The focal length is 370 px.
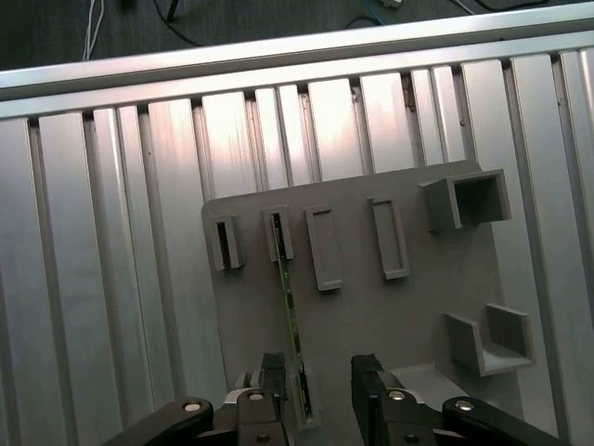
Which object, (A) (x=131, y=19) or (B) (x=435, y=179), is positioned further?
(A) (x=131, y=19)

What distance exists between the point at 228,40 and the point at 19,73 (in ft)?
3.106

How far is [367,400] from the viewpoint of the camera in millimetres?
123

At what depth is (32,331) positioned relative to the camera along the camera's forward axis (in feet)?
0.853

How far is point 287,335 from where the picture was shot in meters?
0.260

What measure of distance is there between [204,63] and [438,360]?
0.276 meters

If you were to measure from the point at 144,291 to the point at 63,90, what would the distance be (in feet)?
0.525

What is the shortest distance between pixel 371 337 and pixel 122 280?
0.604ft

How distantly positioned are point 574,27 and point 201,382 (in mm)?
391

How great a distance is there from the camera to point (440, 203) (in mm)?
243

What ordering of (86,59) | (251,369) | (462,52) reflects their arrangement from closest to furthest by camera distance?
1. (251,369)
2. (462,52)
3. (86,59)

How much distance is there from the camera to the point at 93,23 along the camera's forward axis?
1091 millimetres

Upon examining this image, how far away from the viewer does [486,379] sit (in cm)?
26.4

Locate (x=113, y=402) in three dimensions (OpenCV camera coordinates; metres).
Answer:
(-0.130, 0.124, 0.260)

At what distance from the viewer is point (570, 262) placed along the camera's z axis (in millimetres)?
276

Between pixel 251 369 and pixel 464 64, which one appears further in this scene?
pixel 464 64

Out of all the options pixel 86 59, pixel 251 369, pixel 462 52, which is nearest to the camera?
pixel 251 369

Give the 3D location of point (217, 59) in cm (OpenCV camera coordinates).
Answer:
(-5.8, -12.5, 27.1)

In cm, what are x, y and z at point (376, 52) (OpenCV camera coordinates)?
(6.2, -13.4, 28.0)

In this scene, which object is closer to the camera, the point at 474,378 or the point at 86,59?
the point at 474,378

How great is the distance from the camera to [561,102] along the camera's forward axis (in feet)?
0.938

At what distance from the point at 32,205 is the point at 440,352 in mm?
314

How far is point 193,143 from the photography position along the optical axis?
27.0cm
